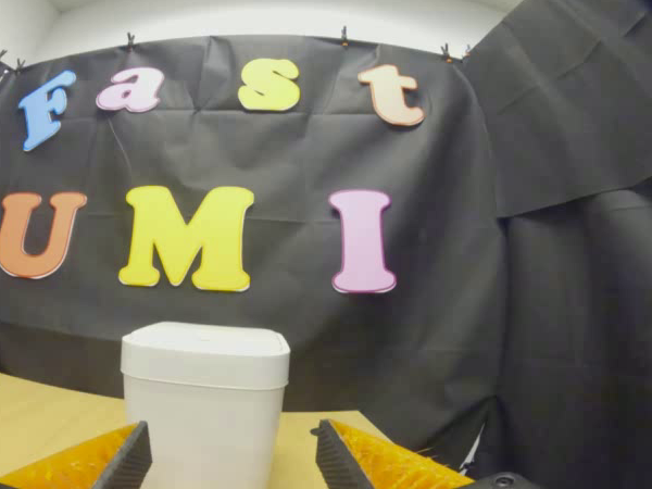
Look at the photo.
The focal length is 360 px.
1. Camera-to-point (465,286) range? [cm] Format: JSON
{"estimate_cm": 93.4}
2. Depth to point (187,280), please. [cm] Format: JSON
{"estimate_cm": 84.8}
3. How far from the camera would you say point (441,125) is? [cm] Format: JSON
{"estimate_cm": 100.9}
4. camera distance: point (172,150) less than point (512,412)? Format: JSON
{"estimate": false}
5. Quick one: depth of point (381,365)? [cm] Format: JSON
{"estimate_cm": 88.6}
